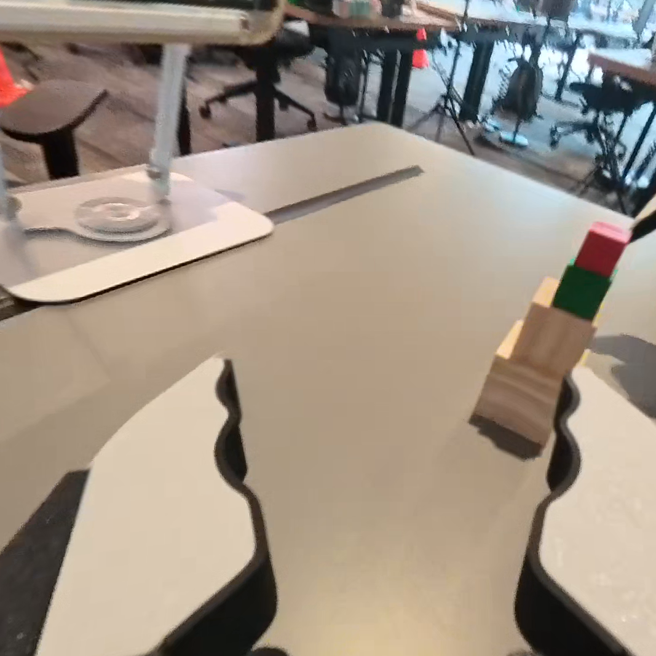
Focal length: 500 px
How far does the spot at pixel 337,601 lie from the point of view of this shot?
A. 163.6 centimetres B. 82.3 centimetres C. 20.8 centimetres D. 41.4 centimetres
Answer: C.
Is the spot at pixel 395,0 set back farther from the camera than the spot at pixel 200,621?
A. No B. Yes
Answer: B.
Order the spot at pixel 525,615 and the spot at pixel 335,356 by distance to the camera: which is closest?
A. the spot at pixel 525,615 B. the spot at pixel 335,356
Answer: A.
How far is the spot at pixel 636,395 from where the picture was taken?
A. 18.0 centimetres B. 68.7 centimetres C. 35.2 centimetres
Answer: C.
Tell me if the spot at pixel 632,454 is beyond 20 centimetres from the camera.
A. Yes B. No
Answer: B.
